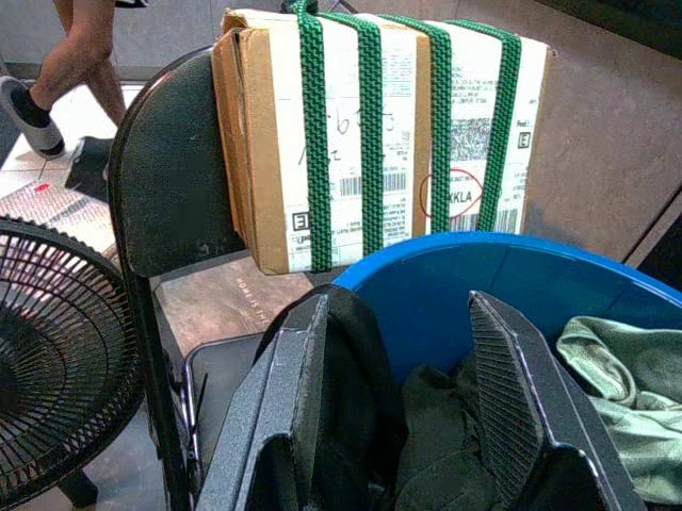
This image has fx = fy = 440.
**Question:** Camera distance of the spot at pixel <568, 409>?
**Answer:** around 2.8 in

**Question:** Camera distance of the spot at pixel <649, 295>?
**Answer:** around 11.6 in

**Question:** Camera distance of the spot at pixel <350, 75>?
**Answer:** around 10.7 in

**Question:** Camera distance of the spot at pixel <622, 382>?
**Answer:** around 11.5 in

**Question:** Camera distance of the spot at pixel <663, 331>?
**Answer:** around 11.2 in

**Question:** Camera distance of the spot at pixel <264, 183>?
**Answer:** around 10.9 in

